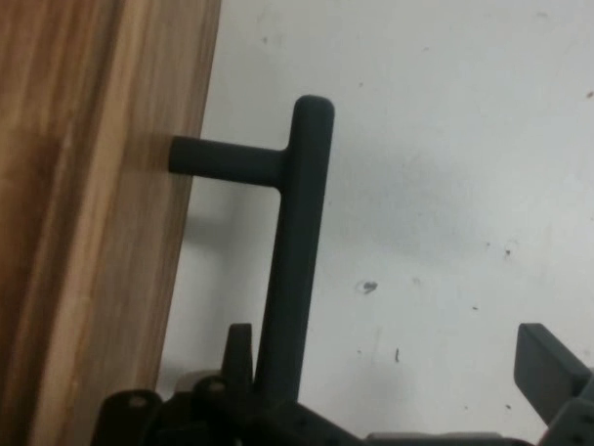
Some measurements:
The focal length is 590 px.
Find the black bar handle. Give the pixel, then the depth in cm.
(295,246), 20 centimetres

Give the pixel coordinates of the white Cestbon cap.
Not in view.

